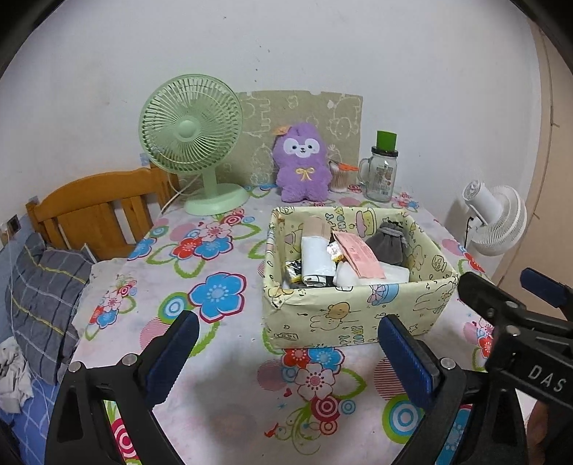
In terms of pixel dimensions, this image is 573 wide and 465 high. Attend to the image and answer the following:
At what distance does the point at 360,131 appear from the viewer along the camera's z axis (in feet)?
1.95

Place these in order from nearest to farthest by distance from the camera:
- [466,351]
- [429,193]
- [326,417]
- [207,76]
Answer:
[326,417]
[466,351]
[207,76]
[429,193]

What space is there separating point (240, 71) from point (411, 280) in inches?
24.62

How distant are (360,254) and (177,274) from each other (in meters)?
0.28

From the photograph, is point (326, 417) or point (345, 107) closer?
point (326, 417)

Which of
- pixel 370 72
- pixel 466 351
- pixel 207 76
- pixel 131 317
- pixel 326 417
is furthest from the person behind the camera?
pixel 370 72

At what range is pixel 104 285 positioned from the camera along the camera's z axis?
407mm

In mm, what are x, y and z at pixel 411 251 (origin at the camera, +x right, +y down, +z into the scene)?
(165, 23, 264)

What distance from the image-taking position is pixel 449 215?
0.75 meters

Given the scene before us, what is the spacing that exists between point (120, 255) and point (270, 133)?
73.7cm

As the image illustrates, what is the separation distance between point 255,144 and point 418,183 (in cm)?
56.1

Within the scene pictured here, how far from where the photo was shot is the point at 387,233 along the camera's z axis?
274mm

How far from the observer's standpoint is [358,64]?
1.591 feet

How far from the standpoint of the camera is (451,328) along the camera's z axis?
0.22 m

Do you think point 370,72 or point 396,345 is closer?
point 396,345

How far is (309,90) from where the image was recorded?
531 mm

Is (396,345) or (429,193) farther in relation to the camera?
(429,193)

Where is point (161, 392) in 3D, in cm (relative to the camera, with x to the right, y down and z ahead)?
(-4.8, 6.0, 6.0)

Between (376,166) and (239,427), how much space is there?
580mm

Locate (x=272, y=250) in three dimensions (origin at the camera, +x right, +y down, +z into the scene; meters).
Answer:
(-0.014, 0.018, 0.219)

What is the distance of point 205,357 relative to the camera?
212 mm

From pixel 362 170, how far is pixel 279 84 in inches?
12.97

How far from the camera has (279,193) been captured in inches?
23.79
